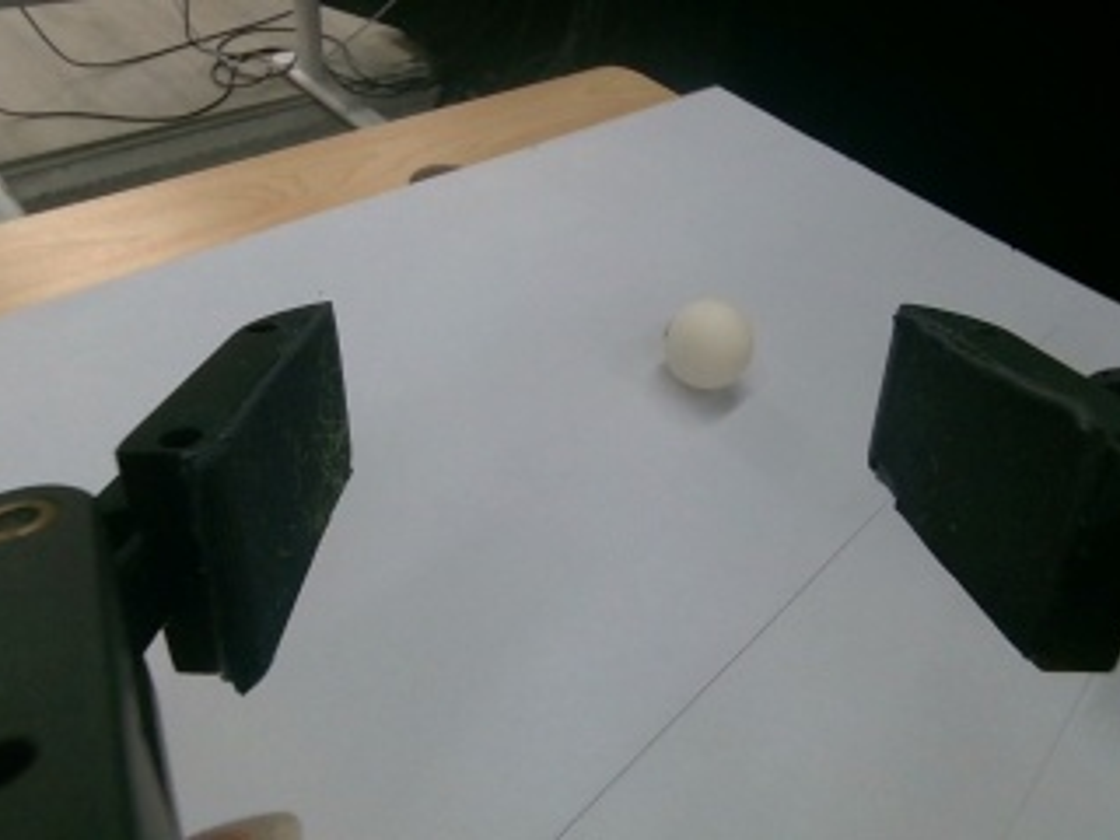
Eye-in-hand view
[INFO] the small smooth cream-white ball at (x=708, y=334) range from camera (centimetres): 32
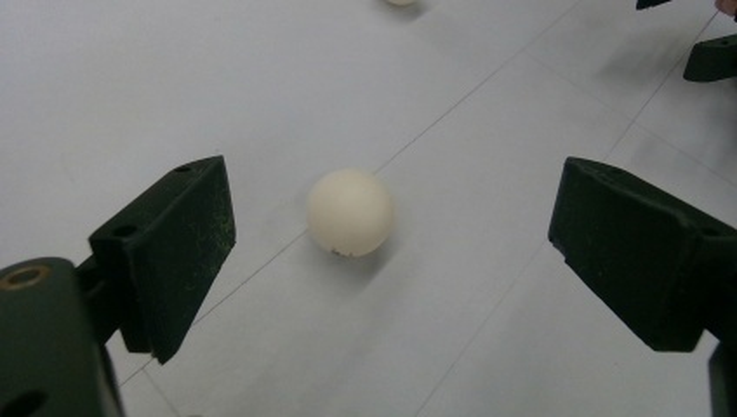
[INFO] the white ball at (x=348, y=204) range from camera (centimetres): 16
